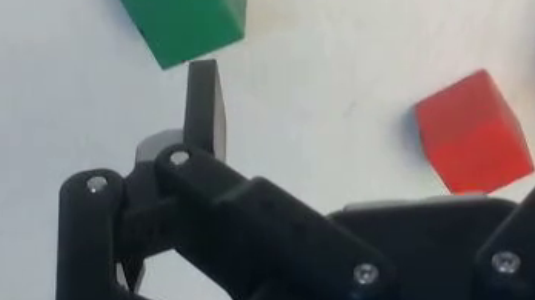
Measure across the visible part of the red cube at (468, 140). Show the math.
True span ≈ 5.8 cm
Edges: (427, 161), (515, 117)
Span in the image = √((515 - 427)² + (161 - 117)²) = 98 px
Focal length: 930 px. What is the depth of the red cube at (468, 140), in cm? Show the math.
Depth = focal length · true span / span in the image = 930 · 5.8 / 98 = 55.0 cm
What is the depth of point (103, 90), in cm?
57.4
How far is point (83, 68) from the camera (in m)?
0.565
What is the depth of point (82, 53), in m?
0.558
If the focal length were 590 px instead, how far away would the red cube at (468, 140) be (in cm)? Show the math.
Depth = focal length · true span / span in the image = 590 · 5.8 / 98 = 34.9 cm
